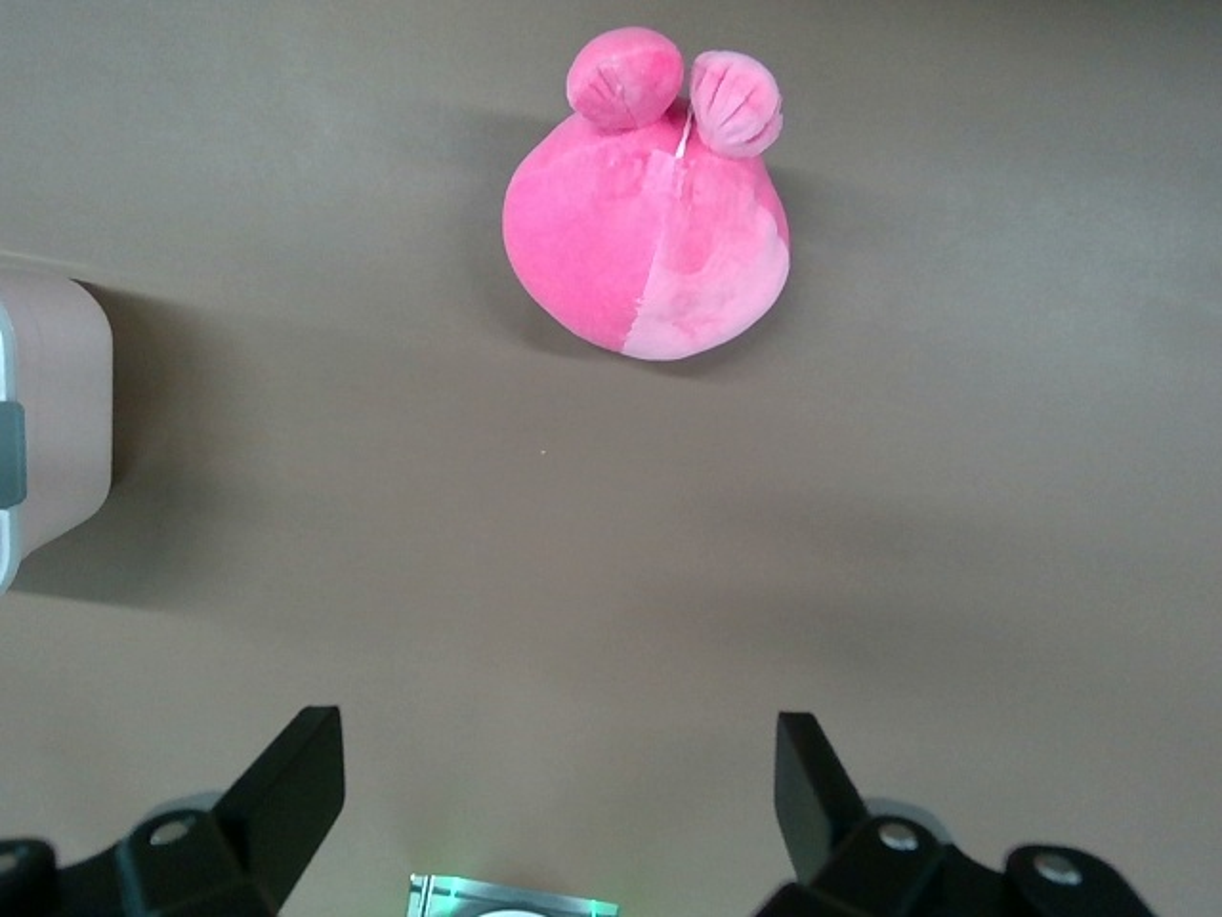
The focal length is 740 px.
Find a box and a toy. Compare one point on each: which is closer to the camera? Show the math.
Box: pixel (50, 432), depth ≈ 47.8 cm
Toy: pixel (650, 232), depth ≈ 41.4 cm
Depths: 41.4 < 47.8
Closer: toy
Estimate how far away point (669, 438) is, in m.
0.585
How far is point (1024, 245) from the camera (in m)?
0.552
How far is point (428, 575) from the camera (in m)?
0.609
